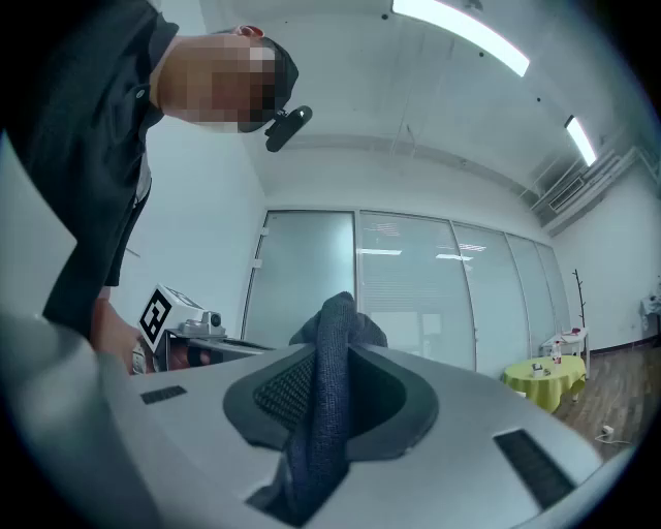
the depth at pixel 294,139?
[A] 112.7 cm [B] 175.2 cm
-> B
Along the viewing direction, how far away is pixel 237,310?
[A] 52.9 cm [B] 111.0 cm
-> B
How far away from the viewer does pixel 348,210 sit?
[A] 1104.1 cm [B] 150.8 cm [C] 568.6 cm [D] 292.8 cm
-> B
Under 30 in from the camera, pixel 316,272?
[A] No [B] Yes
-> A
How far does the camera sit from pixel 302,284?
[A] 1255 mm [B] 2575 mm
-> A
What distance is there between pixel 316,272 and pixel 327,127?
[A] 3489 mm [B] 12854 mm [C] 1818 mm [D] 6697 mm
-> C
